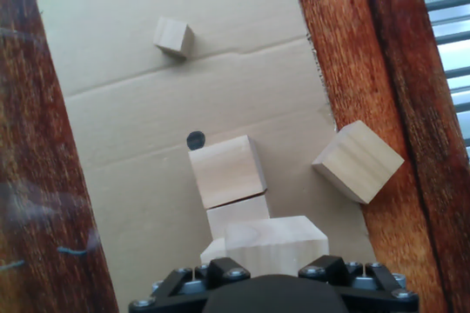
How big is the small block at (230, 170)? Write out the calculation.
Actual span ≈ 6.2 cm
Opposite edges: (197, 180), (258, 162)
Apparent span = sqrt((258 - 197)^2 + (180 - 162)^2) = 64 px
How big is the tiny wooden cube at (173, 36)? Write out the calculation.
Actual span ≈ 3.9 cm
Opposite edges: (156, 32), (192, 42)
Apparent span = sqrt((192 - 156)^2 + (42 - 32)^2) = 37 px
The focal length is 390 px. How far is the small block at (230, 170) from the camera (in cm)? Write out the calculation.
Depth = focal length * actual span / apparent span = 390 * 6.2 / 64 = 37.8 cm
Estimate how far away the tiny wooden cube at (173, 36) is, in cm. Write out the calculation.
Depth = focal length * actual span / apparent span = 390 * 3.9 / 37 = 41.1 cm
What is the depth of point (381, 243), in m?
0.443
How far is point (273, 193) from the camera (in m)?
0.440
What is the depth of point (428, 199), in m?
0.443
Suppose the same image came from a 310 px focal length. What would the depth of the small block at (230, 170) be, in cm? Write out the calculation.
Depth = focal length * actual span / apparent span = 310 * 6.2 / 64 = 30.0 cm
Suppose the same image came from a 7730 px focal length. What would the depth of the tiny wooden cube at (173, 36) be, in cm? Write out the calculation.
Depth = focal length * actual span / apparent span = 7730 * 3.9 / 37 = 814.8 cm
